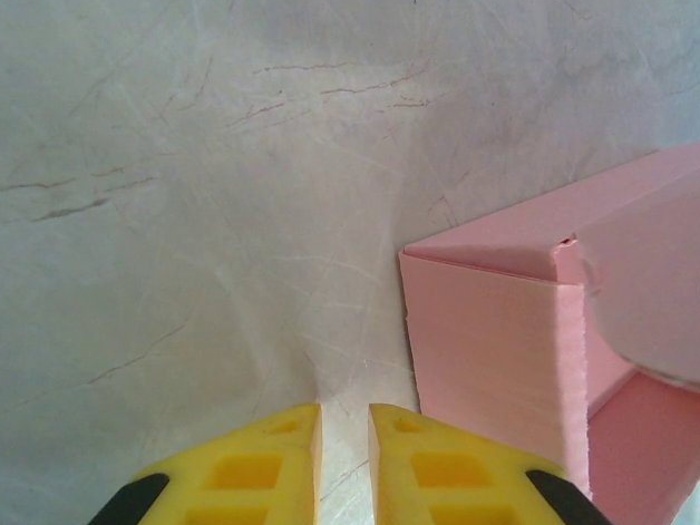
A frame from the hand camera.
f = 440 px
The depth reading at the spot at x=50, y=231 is 0.06 m.
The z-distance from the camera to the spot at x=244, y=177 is 0.08 m.
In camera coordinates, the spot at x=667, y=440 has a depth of 0.16 m.
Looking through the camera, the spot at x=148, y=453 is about 0.08 m away.
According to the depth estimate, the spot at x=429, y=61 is 0.10 m from the camera.
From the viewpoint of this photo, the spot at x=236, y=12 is 0.07 m away.
